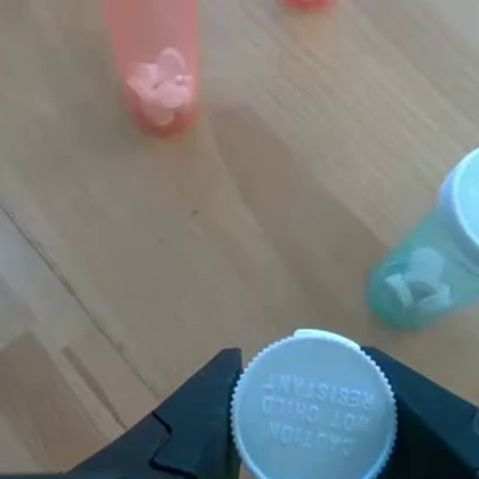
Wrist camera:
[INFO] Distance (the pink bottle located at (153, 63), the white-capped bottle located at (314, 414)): 116 mm
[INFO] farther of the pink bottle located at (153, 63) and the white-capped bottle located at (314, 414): the pink bottle
